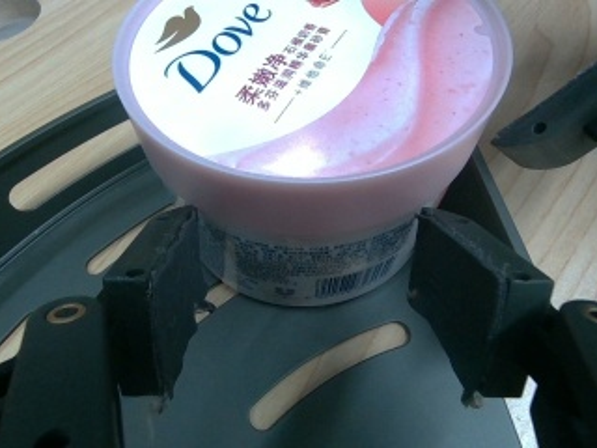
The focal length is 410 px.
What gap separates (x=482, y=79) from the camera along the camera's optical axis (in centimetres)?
9.2

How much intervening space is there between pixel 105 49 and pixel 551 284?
0.23m

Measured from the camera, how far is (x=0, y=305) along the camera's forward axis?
0.14 meters

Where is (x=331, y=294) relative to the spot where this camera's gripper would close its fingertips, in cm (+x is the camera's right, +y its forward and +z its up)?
(0.8, 0.5, -1.3)

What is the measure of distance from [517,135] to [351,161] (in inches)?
2.26

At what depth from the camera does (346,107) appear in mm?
88

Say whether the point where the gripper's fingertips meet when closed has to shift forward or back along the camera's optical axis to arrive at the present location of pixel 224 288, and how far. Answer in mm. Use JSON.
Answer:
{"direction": "forward", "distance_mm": 27}

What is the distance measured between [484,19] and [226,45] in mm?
64

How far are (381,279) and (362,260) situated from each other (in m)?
0.04

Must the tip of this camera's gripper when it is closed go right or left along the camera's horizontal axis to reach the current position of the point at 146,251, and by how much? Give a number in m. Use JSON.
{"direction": "left", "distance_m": 0.031}

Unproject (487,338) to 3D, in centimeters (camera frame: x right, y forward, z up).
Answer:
(3.4, 7.5, -2.1)

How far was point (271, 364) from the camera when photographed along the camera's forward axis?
5.05 inches

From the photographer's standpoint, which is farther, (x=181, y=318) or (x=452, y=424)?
(x=452, y=424)

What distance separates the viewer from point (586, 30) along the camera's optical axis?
21.6 centimetres

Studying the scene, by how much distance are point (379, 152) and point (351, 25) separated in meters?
0.04

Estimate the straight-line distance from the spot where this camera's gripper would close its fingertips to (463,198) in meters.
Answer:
0.05

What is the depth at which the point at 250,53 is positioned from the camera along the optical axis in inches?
3.81

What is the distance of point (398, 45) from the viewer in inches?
3.87

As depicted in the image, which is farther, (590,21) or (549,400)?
(590,21)

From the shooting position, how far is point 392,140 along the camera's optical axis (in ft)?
0.28

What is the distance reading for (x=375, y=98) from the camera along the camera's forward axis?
0.294ft

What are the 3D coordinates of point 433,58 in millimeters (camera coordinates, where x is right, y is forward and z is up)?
(31, 96, 38)

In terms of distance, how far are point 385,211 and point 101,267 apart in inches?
4.41

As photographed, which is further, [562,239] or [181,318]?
[562,239]

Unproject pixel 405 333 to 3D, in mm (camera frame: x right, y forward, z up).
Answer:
(35, 134, -36)

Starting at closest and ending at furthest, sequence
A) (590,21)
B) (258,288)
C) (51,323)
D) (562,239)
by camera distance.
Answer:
(51,323) < (258,288) < (562,239) < (590,21)

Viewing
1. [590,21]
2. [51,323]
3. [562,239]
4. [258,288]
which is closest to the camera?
[51,323]
